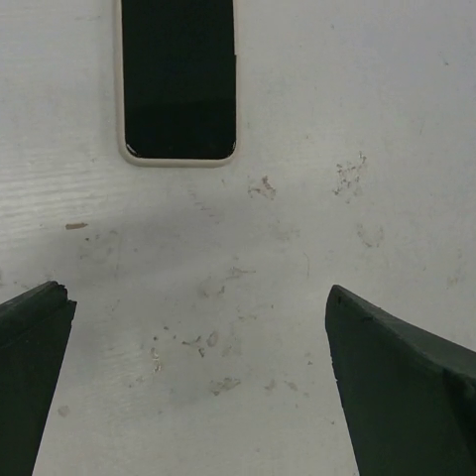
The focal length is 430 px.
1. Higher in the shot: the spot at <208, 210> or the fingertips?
The spot at <208, 210> is higher in the shot.
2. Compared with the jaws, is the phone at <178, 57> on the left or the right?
That's left.
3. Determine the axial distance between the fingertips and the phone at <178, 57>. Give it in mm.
About 166 millimetres.
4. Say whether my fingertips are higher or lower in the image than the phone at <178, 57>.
In the image, the fingertips appear lower than the phone at <178, 57>.
